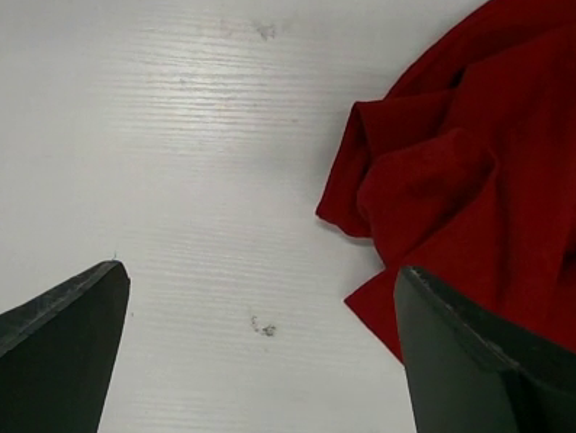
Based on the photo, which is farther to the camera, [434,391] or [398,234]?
[398,234]

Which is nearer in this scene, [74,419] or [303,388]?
[74,419]

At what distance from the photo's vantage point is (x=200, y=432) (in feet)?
1.12

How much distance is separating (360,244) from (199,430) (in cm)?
14.9

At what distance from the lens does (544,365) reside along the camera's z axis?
0.08 m

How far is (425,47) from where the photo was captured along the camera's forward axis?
0.36 metres

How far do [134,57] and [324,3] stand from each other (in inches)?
5.00

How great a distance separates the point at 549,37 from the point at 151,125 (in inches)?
9.58

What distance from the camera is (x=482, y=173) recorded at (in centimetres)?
30.2

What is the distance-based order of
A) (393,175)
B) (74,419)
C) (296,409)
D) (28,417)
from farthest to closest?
(296,409), (393,175), (74,419), (28,417)

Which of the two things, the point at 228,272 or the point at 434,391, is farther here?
the point at 228,272

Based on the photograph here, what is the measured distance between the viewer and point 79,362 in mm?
116

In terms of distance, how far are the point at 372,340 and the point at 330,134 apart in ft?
0.42

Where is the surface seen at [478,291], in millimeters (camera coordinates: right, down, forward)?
(106, 42, 318)

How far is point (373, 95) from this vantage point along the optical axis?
35.7cm

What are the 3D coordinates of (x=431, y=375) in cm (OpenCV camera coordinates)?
(2.9, 3.2, 11.5)

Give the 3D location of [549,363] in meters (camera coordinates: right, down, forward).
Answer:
(0.038, 0.021, 0.082)

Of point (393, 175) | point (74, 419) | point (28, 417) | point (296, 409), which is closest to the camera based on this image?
point (28, 417)

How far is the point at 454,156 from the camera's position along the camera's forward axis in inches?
11.19

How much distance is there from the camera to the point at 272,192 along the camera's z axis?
35.3cm

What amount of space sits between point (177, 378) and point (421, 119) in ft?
0.70

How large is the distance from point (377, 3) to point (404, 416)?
25.7 centimetres

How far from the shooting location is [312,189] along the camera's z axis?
35.3 cm
